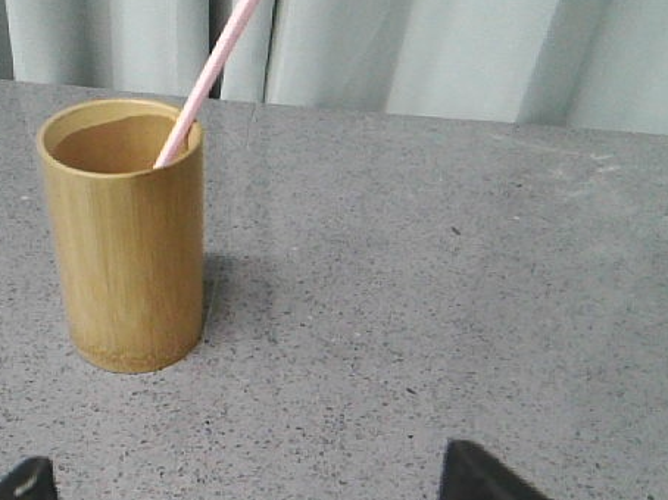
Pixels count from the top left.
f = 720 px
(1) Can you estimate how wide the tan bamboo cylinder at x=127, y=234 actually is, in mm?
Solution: Roughly 74 mm.
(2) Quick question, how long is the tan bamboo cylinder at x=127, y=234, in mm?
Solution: I'd guess 146 mm.
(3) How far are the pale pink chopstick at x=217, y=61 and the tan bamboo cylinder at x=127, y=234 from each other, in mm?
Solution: Estimated: 96 mm.
